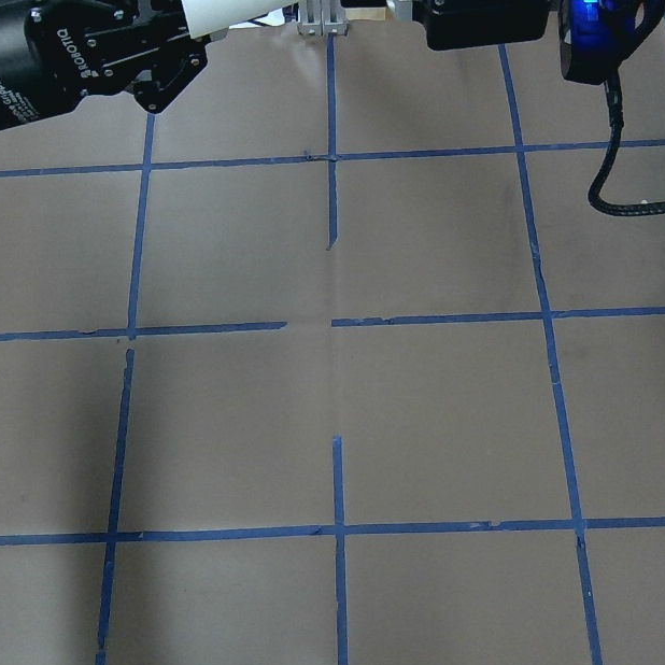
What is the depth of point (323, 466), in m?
0.812
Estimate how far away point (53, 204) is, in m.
0.982
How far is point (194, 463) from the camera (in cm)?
82.6
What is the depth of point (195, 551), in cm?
78.3
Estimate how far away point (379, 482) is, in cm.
80.2
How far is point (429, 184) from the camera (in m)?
0.953
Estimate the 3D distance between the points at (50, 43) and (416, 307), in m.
0.549
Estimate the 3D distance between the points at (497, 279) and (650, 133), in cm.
29.5
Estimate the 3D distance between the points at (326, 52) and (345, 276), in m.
0.352
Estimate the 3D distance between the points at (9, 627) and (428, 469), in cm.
46.1
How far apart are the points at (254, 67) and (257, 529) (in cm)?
63.6
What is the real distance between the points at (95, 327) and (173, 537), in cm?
27.2
